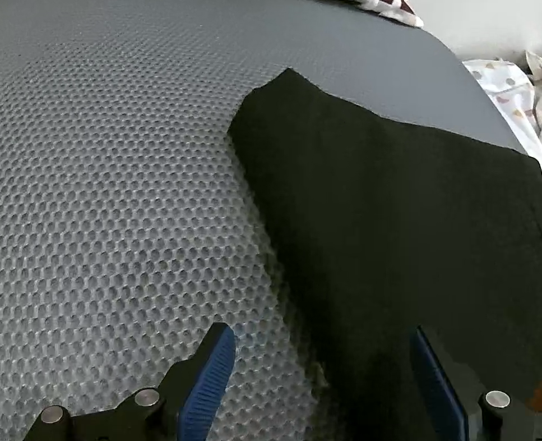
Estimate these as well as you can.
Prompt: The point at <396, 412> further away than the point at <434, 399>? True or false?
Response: true

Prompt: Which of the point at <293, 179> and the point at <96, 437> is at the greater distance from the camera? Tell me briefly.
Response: The point at <293, 179>.

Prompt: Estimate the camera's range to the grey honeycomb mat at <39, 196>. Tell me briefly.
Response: About 0.143 m.

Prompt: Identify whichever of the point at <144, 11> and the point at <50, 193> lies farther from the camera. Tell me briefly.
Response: The more distant is the point at <144, 11>.

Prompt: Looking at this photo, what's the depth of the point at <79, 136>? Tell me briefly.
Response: Estimated at 0.167 m.

